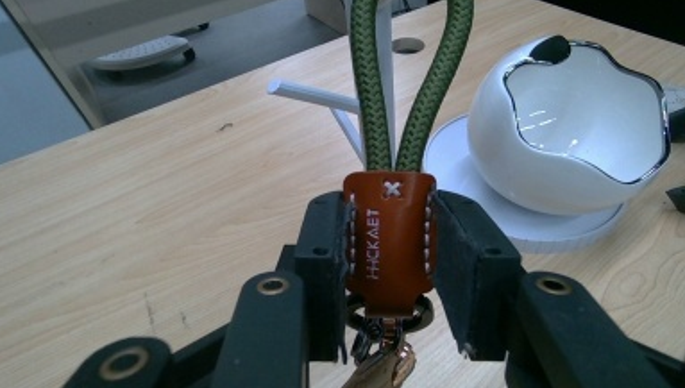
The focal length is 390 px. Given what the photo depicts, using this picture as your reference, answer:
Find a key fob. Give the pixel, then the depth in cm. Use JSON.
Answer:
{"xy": [389, 244], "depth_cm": 9.3}

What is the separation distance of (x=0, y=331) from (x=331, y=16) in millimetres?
1776

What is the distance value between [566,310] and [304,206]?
28.8cm

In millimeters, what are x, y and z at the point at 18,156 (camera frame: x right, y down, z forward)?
(-1017, -118, 1235)

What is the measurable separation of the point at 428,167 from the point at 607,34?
0.361 meters

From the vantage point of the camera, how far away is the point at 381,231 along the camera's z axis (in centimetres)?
9.3

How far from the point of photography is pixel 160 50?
68.04 inches

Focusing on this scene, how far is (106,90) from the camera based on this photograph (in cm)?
168.5

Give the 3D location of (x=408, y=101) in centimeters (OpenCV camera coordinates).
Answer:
(7.5, -10.5, 44.0)

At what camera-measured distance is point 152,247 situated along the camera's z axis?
12.83 inches

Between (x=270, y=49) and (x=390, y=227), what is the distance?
184.7 cm

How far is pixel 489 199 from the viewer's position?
1.041 ft

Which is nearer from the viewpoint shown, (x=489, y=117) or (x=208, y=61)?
(x=489, y=117)

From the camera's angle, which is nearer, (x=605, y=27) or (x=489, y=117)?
(x=489, y=117)

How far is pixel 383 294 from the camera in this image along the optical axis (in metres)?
0.094

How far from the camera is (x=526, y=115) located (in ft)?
1.046

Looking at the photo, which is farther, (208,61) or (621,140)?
(208,61)

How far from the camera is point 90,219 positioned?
35.7cm
